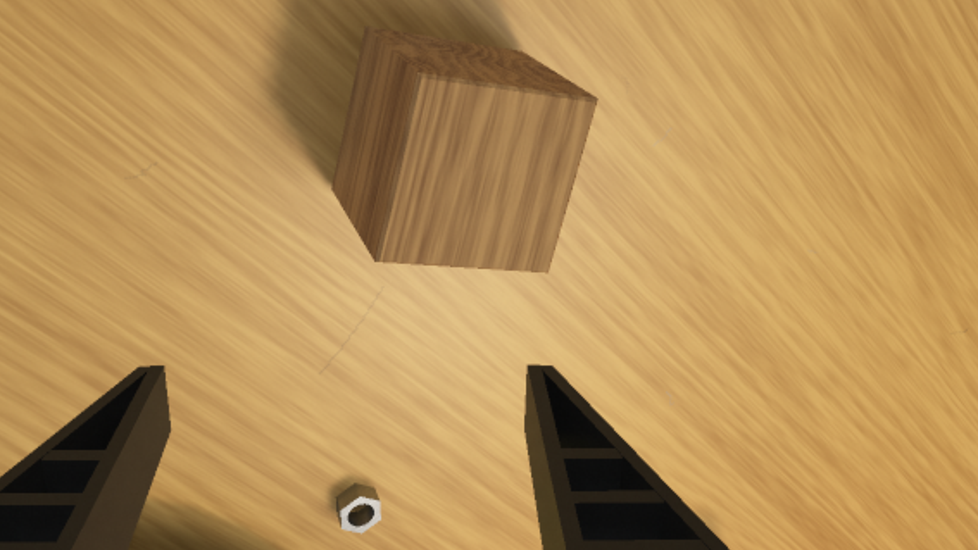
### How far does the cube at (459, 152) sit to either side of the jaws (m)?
Close to 0.019 m to the right.

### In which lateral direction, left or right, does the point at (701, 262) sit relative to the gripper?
I'm going with right.

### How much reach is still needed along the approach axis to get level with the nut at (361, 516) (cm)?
It's 13.8 cm.

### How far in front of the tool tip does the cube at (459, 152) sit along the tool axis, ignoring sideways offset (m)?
Looks like 0.098 m.

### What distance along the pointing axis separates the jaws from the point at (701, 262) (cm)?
Looks like 17.6 cm.

